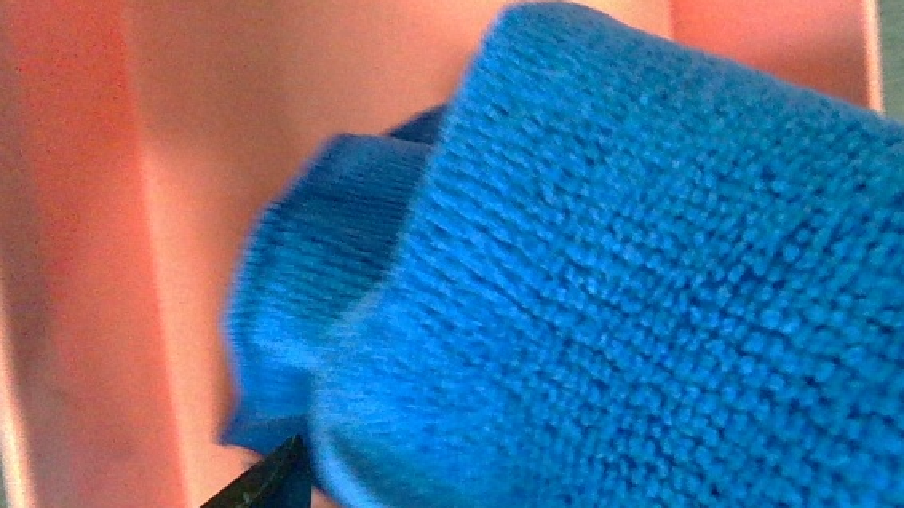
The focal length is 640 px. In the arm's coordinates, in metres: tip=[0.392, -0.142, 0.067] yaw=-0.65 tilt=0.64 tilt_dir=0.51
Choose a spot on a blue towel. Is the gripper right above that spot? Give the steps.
Blue towel: at (671, 382)
Where the gripper would land: (561, 450)
Offset right in the picture: about 0.001 m
Offset up in the picture: about 0.012 m
Picture right, in the arm's axes = (cos(yaw), sin(yaw)) = (cos(-0.65), sin(-0.65)) = (0.796, -0.605)
Picture up, in the arm's axes = (-sin(yaw), cos(yaw)) = (0.605, 0.796)
Move = offset right * picture right + offset up * picture up = 0.001 * (0.796, -0.605) + 0.012 * (0.605, 0.796) = (0.008, 0.009) m
New position = tip + move = (0.392, -0.142) + (0.008, 0.009) = (0.400, -0.133) m
Distance to move = sqrt(0.008^2 + 0.009^2) = 0.012 m
Lined up (within 0.02 m)? 0.012 < 0.02, so yes
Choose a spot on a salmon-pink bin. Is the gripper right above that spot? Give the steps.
Salmon-pink bin: at (240, 107)
Where the gripper would land: (561, 450)
Offset right in the picture: about -0.069 m
Offset up in the picture: about 0.104 m
Picture right, in the arm's axes = (cos(yaw), sin(yaw)) = (cos(-0.65), sin(-0.65)) = (0.796, -0.605)
Picture up, in the arm's axes = (-sin(yaw), cos(yaw)) = (0.605, 0.796)
Move = offset right * picture right + offset up * picture up = -0.069 * (0.796, -0.605) + 0.104 * (0.605, 0.796) = (0.008, 0.125) m
New position = tip + move = (0.392, -0.142) + (0.008, 0.125) = (0.400, -0.017) m
Distance to move = sqrt(0.008^2 + 0.125^2) = 0.125 m
Lined up (within 0.02 m)? 0.125 >= 0.02, so no
